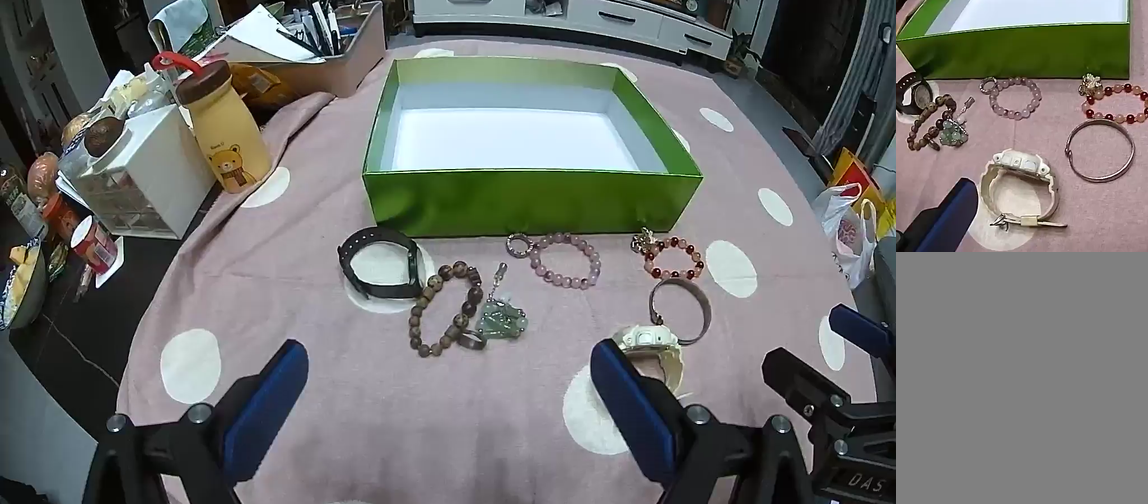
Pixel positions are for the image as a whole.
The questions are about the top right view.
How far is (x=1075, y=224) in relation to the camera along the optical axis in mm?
208

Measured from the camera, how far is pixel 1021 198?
23.4 cm

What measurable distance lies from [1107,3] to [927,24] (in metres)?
0.257

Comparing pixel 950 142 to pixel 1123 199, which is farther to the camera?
pixel 950 142

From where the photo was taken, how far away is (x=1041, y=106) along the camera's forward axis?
280 millimetres

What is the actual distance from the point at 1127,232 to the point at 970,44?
0.758 ft

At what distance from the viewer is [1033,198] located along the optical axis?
0.756 ft

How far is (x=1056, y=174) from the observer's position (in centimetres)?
23.6

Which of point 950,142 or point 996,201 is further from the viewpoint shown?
point 950,142

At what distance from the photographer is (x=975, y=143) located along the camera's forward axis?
279mm

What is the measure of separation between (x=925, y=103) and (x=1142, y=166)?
0.254 metres

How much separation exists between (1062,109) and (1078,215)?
107 millimetres

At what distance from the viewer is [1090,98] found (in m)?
0.261

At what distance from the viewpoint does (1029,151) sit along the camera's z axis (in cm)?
25.5

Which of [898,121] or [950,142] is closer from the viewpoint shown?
[950,142]

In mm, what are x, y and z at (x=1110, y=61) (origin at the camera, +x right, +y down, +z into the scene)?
(84, -62, 248)

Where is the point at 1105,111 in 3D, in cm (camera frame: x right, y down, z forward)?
(7.9, -1.4, 25.4)
